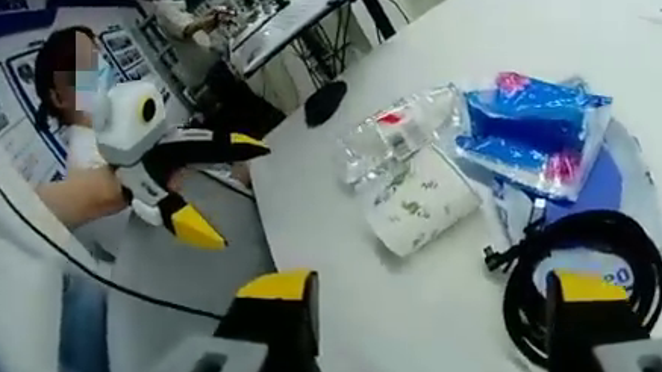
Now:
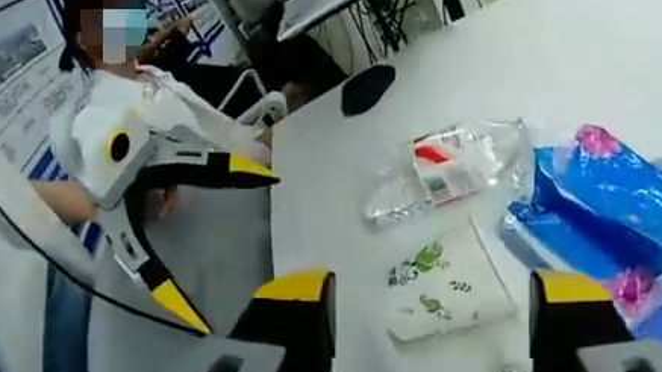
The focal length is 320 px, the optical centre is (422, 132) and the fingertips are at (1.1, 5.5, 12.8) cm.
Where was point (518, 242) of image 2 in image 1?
[470, 165]
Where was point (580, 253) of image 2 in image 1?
[516, 156]
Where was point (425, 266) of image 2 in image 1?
[399, 181]
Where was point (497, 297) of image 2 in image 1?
[461, 190]
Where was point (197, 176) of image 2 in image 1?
[203, 154]
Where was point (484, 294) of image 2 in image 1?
[449, 188]
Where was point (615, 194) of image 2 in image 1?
[533, 109]
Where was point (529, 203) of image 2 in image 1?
[470, 135]
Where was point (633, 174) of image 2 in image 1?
[546, 94]
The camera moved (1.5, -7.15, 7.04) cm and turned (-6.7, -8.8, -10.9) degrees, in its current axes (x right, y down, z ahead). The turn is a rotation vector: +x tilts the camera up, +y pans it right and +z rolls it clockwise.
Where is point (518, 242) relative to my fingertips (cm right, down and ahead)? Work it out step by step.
In image 1: (470, 165)
Lens distortion: too large to triangulate
Depth by eye ≈ 21.5 cm
Right of the camera ≈ 7.0 cm
Down from the camera ≈ 8.0 cm
Offset = (right, down, depth) − fingertips = (7.0, 8.0, 21.5) − (1.1, 5.5, 12.8) = (5.9, 2.5, 8.7) cm
Would the fingertips close on that exact spot? no
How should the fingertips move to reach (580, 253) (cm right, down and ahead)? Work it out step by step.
In image 1: (516, 156)
Lens distortion: too large to triangulate
Depth by eye ≈ 18.2 cm
Right of the camera ≈ 10.5 cm
Down from the camera ≈ 8.0 cm
Offset = (right, down, depth) − fingertips = (10.5, 8.0, 18.2) − (1.1, 5.5, 12.8) = (9.4, 2.5, 5.4) cm
Would the fingertips close on that exact spot? no
